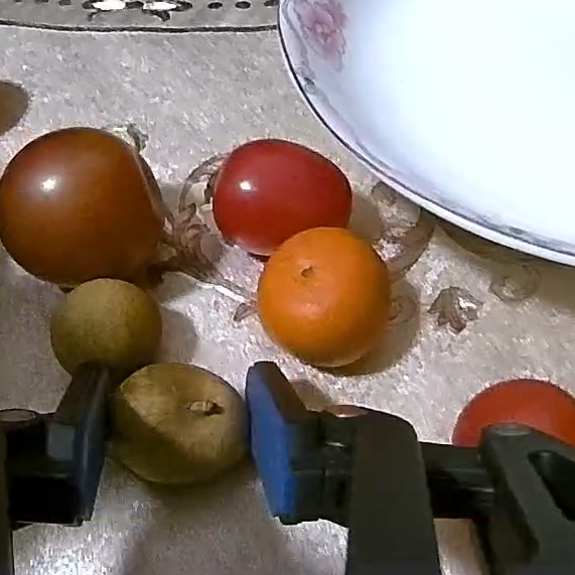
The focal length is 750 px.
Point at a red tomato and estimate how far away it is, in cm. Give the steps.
Position in the image: (280, 194)
Edge pixels: (213, 214), (340, 169)
Apparent size = √((340 − 213)² + (214 − 169)²) = 135 px
Physical size ≈ 3.3 cm
Distance = focal length × physical size ÷ apparent size = 750 × 3.3 ÷ 135 = 18.3 cm
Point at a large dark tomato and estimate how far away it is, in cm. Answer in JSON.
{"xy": [78, 201], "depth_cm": 17.0}
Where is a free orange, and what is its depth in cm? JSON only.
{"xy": [323, 296], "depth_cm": 15.6}
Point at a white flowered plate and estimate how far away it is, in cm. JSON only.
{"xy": [572, 66], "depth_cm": 20.6}
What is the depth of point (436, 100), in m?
0.21
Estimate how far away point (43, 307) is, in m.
0.19
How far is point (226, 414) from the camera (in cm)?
13.2
